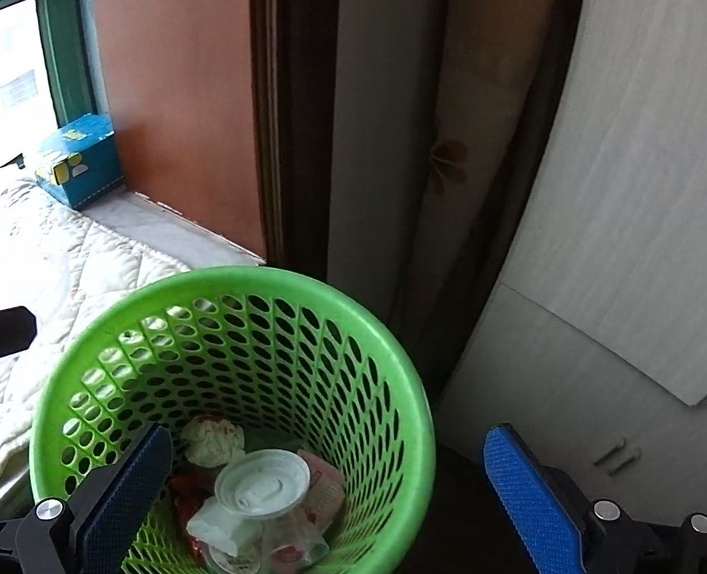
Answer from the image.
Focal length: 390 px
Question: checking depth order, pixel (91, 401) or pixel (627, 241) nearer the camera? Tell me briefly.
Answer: pixel (91, 401)

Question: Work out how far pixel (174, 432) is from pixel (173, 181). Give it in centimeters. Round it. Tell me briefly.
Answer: I get 29 cm.

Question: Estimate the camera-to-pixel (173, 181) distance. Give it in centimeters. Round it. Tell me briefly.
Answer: Somewhere near 43 cm.

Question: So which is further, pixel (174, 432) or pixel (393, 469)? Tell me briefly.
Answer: Pixel (174, 432) is the more distant one.

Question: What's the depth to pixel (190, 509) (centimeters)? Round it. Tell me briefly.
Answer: Estimated at 33 cm.

